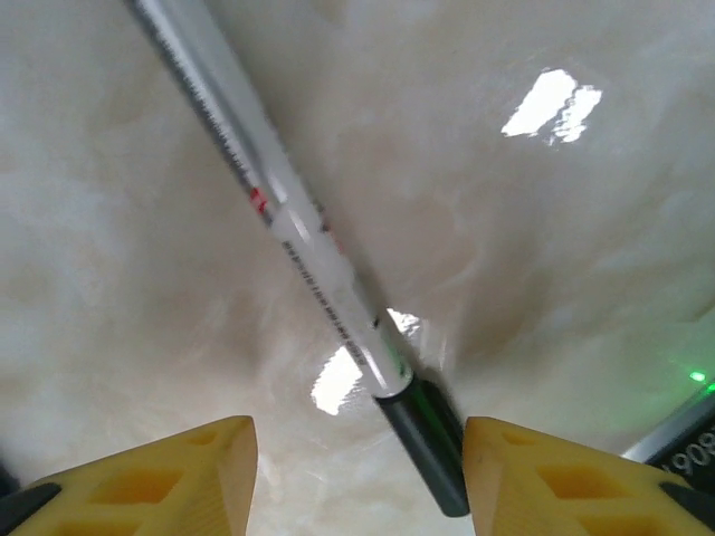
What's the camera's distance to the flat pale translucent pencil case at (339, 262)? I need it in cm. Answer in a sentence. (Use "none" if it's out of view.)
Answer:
none
Tell me the distance between the surface at (237, 58) and the surface at (187, 248). I need it in cm. Answer in a sentence.
Answer:
Measured in 3D, the distance from the surface at (237, 58) to the surface at (187, 248) is 4 cm.
